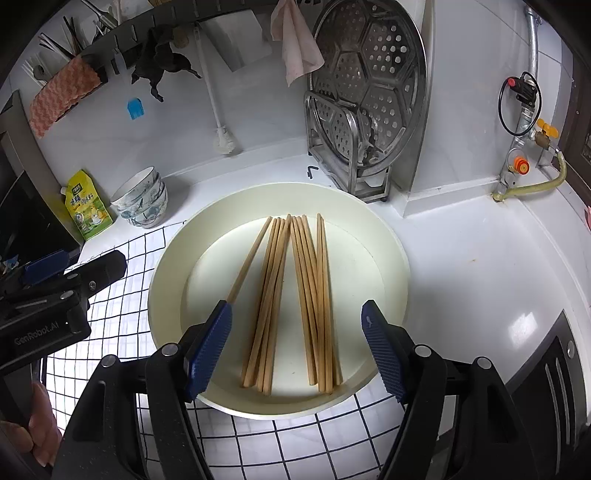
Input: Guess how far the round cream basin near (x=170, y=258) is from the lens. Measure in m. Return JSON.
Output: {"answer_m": 0.261}
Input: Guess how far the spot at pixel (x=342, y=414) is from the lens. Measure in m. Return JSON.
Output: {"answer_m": 0.194}
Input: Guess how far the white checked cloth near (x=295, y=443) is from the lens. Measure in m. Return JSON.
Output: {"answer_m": 0.176}
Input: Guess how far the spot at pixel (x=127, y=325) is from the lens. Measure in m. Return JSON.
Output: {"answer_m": 0.276}
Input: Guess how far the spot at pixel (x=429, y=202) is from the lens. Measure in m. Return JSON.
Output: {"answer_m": 0.347}
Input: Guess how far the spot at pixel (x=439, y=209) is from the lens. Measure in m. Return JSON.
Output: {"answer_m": 0.363}
